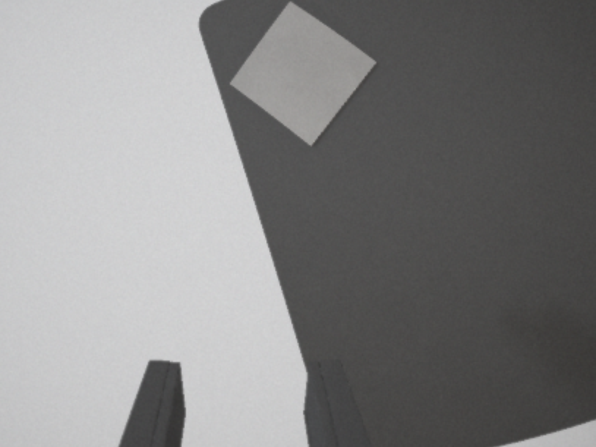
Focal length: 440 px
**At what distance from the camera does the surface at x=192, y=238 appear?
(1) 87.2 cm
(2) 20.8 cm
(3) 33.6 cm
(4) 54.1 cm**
3

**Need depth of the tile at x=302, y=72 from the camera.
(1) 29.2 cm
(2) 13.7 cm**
1

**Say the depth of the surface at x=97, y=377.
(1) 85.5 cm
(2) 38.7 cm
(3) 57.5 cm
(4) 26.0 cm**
2

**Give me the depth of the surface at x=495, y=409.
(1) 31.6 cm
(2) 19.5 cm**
1

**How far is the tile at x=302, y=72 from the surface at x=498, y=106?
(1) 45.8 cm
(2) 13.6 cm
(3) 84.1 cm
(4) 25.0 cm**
2

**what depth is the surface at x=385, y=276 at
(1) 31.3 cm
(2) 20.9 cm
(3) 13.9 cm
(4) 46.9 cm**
1

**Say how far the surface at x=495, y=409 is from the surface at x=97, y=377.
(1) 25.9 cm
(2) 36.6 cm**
2

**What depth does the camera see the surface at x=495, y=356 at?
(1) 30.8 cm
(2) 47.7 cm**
1

